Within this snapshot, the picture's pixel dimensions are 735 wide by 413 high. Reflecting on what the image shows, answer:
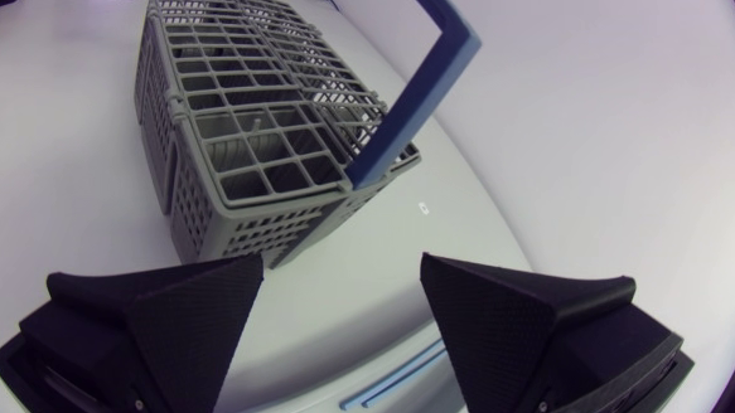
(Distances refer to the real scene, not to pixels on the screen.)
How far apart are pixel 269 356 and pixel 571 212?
1.908ft

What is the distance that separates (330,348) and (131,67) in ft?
1.17

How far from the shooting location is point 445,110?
2.049ft

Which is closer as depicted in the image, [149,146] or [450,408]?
[149,146]

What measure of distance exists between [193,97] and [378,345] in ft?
0.77

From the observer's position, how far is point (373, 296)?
26.3cm

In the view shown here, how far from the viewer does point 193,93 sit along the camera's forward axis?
0.11 metres

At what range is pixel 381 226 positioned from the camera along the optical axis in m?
0.32

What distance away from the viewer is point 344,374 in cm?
16.1

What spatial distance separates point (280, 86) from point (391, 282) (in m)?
0.21

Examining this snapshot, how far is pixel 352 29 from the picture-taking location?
2.273 feet

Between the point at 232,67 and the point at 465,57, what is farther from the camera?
the point at 232,67

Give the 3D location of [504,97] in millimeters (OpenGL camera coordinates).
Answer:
(297, 225, -530)

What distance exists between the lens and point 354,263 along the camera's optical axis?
0.27m

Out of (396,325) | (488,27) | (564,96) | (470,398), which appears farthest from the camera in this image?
(488,27)

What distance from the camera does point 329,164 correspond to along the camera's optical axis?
0.14 meters

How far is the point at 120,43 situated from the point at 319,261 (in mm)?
363

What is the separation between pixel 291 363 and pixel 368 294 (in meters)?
0.10

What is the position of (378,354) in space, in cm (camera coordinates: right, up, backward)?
(1.0, -10.4, -18.3)

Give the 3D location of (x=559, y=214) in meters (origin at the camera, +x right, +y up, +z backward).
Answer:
(0.399, -0.024, -0.500)

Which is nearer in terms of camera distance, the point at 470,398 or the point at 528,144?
the point at 470,398

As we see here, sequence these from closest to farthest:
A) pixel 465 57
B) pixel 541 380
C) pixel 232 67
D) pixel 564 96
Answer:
pixel 541 380 < pixel 465 57 < pixel 232 67 < pixel 564 96

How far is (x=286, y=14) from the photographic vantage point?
21.6 centimetres
